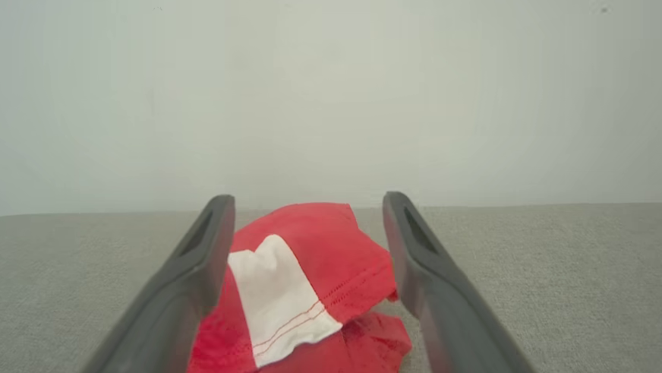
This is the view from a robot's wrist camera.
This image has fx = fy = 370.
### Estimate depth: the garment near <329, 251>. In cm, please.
20.8cm

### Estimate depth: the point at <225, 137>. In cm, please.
62.0cm

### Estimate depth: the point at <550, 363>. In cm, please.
22.7cm

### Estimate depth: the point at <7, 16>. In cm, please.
60.4cm

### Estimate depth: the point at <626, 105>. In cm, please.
50.6cm

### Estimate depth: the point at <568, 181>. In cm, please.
55.6cm

